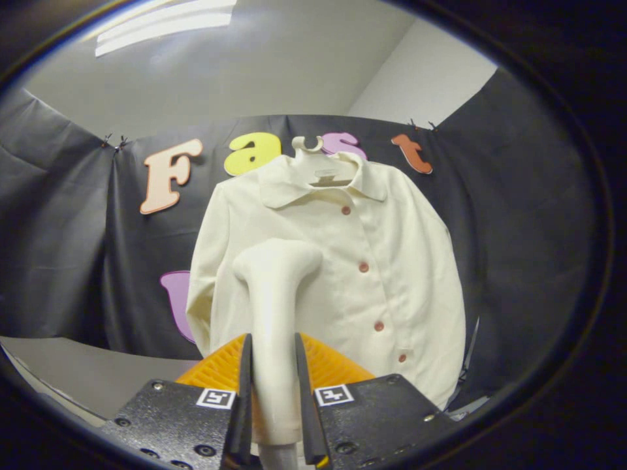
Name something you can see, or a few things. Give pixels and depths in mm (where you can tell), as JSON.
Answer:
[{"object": "cream button-up shirt", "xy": [376, 262], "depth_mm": 308}, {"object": "hanger", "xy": [302, 151]}, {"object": "ceiling light", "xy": [160, 26]}, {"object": "white garment steamer", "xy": [273, 306]}, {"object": "grey tabletop", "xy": [82, 369]}]

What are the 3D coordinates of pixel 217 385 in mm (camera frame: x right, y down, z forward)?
(-39, 78, 66)

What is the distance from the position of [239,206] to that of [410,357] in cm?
38.2

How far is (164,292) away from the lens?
1.761 feet

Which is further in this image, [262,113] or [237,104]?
[262,113]

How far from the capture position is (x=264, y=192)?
31.4 cm

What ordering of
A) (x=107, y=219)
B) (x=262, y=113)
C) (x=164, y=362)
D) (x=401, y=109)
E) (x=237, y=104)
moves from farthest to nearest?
1. (x=262, y=113)
2. (x=237, y=104)
3. (x=401, y=109)
4. (x=107, y=219)
5. (x=164, y=362)

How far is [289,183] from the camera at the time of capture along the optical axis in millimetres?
315

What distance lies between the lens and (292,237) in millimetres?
293

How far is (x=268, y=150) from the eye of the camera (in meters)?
0.752

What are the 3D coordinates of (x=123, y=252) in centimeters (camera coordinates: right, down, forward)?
(-64.3, 6.2, 51.7)

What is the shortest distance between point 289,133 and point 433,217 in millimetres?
723

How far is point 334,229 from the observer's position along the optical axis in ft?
1.022

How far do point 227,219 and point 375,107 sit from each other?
222.0 cm

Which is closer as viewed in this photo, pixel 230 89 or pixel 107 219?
pixel 107 219

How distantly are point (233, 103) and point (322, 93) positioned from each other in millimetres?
971

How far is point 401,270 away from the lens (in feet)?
1.029

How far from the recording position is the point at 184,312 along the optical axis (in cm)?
52.6
